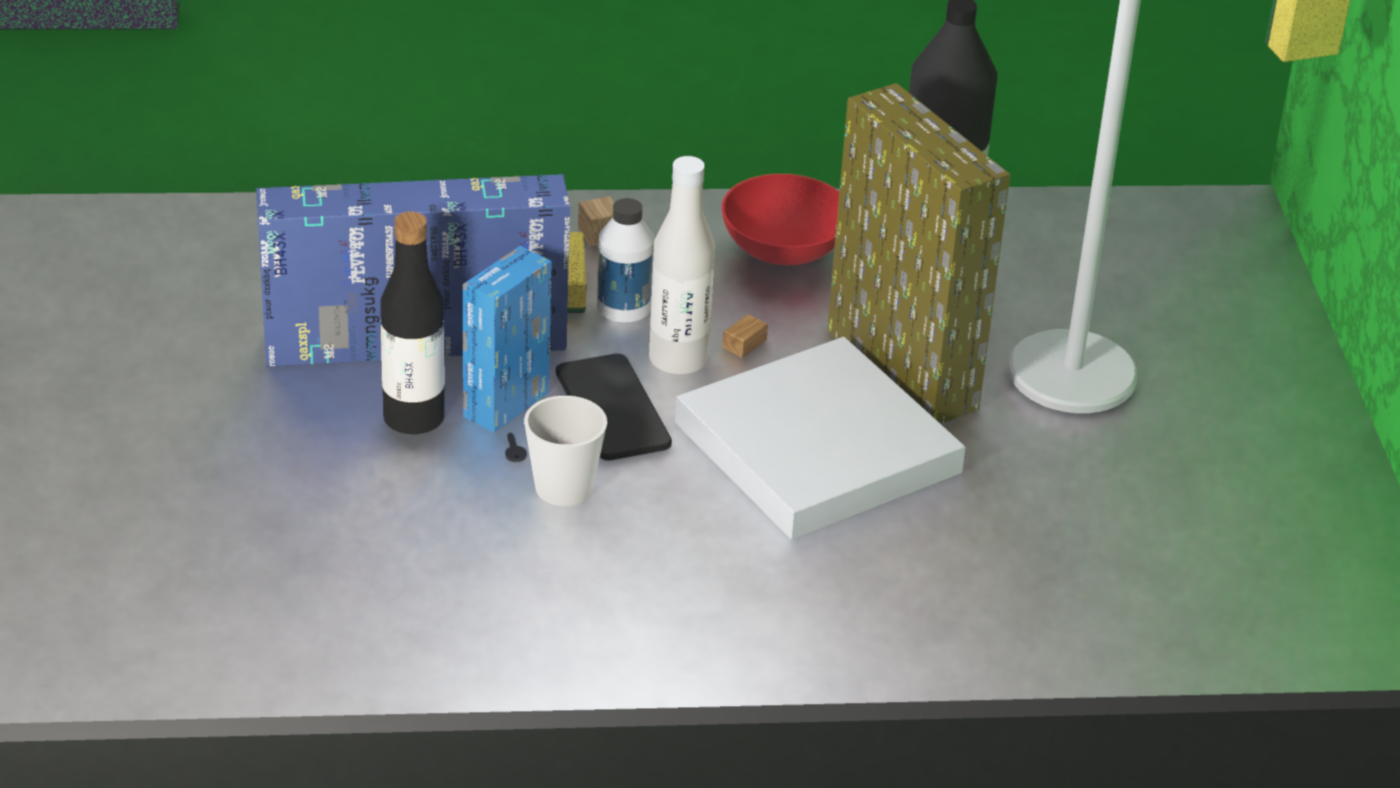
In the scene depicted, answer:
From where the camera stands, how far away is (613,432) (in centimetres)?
284.8

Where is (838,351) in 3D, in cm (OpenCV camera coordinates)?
(13.9, -4.3, 292.6)

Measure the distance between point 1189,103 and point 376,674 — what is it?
2.550 meters

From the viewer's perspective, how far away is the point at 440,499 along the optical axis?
2768 mm

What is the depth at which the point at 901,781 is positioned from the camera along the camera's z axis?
232.9 centimetres

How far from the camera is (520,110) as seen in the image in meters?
4.658

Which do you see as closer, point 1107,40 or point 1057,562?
point 1057,562

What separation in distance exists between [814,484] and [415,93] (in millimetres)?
2084

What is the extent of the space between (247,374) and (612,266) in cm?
38.2

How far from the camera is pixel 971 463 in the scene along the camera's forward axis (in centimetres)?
284.9

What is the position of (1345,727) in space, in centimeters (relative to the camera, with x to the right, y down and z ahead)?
(51.5, 26.6, 233.3)

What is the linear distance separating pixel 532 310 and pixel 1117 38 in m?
0.612

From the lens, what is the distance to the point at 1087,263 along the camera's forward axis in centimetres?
287.3

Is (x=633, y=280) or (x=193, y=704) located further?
(x=633, y=280)

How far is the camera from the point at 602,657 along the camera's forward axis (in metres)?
2.606

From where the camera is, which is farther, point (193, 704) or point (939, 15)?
point (939, 15)

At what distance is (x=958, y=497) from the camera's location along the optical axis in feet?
9.208
